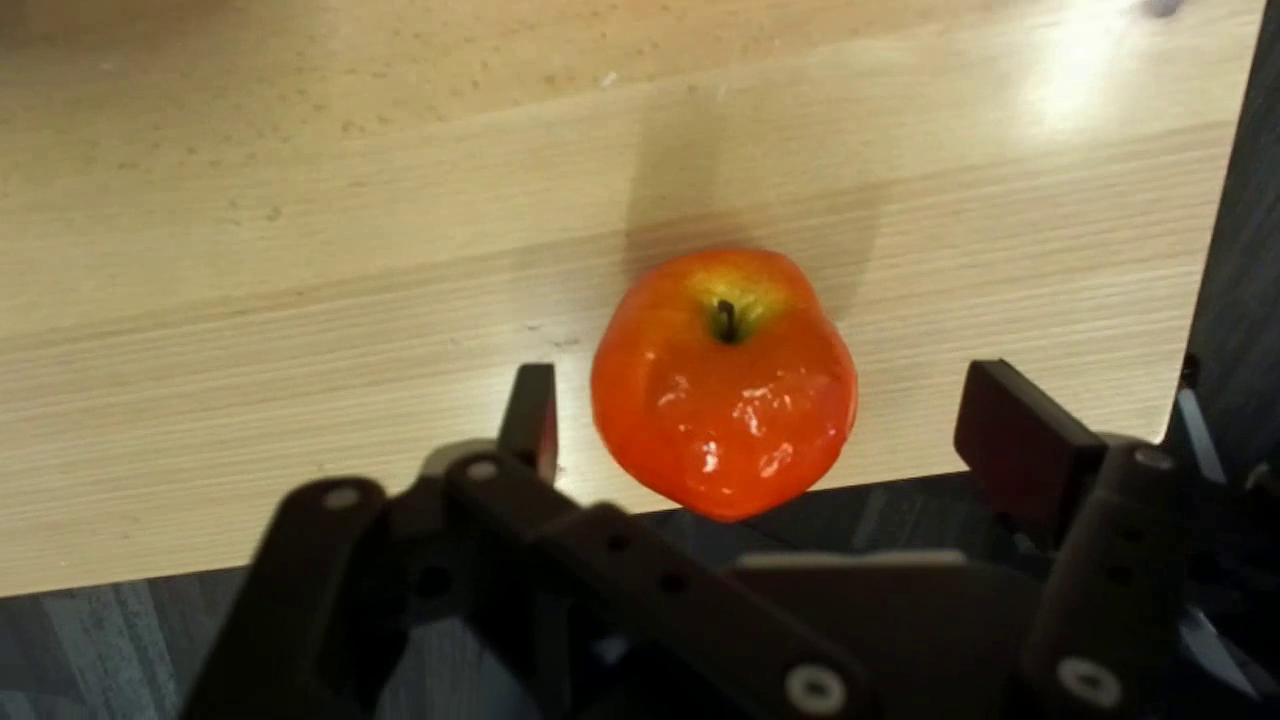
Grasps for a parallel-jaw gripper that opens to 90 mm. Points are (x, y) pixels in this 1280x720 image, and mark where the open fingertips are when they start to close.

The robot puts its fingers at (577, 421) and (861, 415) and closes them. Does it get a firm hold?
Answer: Yes

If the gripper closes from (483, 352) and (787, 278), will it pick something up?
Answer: No

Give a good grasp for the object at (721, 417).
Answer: [[571, 401], [873, 358]]

